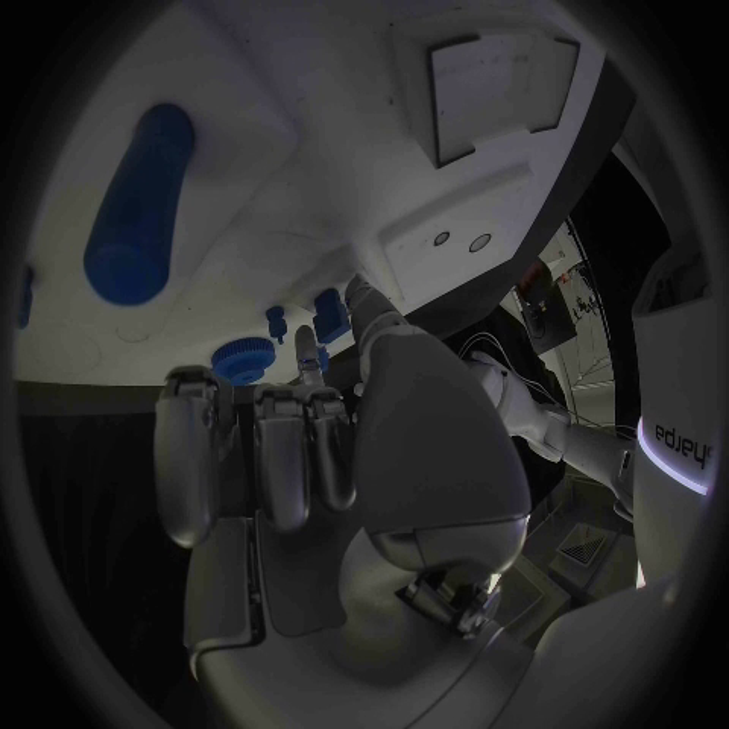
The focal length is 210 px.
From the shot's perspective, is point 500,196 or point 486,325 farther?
point 486,325

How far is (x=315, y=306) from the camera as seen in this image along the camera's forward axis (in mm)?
141

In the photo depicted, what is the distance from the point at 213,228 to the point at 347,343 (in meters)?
0.236

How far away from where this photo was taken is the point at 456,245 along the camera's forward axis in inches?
5.65

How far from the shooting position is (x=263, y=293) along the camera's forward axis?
12.4 cm

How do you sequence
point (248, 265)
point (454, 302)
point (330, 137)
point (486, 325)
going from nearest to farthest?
point (330, 137) < point (248, 265) < point (454, 302) < point (486, 325)

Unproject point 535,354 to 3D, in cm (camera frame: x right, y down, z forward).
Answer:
(122.9, -5.3, 110.7)

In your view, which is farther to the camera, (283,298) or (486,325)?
(486,325)

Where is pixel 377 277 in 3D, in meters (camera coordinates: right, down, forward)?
(0.015, -0.057, 0.161)

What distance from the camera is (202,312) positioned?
106mm

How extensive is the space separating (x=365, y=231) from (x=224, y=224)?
79mm

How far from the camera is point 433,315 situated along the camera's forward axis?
334mm

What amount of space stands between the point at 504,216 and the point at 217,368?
26.3cm

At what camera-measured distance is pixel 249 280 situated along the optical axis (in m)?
0.107

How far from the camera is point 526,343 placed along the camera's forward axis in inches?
44.05

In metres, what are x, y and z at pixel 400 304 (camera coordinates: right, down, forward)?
(0.048, -0.056, 0.232)

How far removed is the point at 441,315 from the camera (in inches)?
14.04

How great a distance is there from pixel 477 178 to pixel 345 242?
0.089 metres

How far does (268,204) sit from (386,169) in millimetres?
55

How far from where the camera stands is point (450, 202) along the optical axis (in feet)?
0.338

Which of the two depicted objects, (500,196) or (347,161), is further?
(500,196)

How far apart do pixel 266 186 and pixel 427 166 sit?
0.252 feet

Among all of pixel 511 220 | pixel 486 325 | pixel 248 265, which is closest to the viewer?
pixel 248 265
